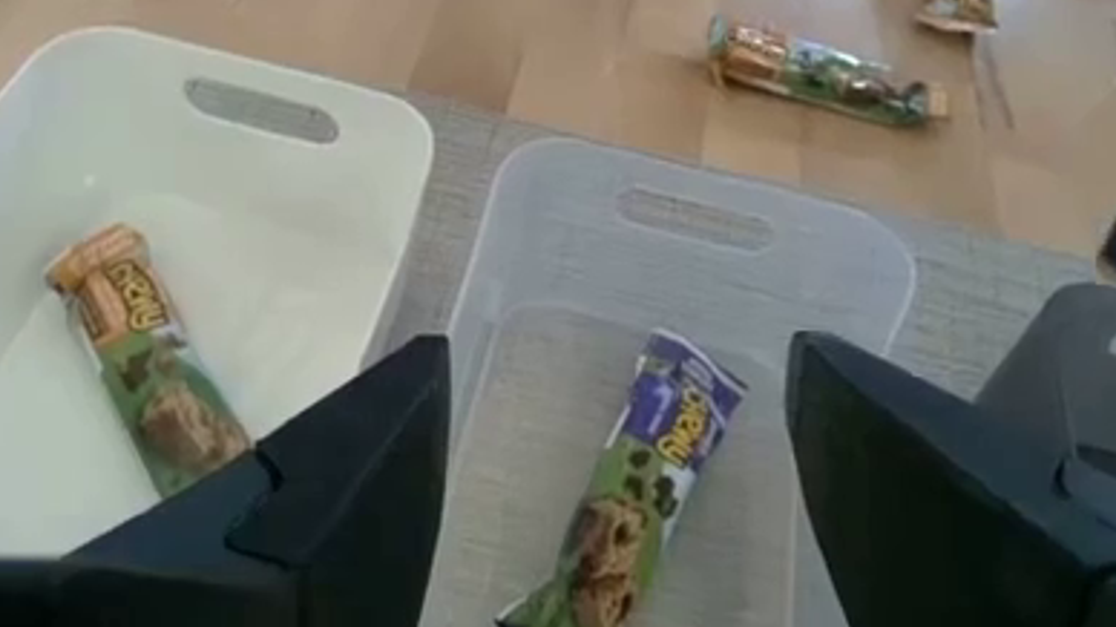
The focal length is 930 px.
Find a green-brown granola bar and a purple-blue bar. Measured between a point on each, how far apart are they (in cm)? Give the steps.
Green-brown granola bar: at (156, 363), depth ≈ 30.6 cm
Purple-blue bar: at (628, 507), depth ≈ 29.7 cm
Difference across the image ≈ 16.0 cm
Depth difference = 30.6 − 29.7 = 0.9 cm
Straight-line distance = √(difference across the image² + depth difference²) = √(16.0² + 0.9²) = 16.0 cm
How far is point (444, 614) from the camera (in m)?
0.290
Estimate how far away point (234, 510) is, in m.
0.066
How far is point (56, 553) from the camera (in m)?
0.280
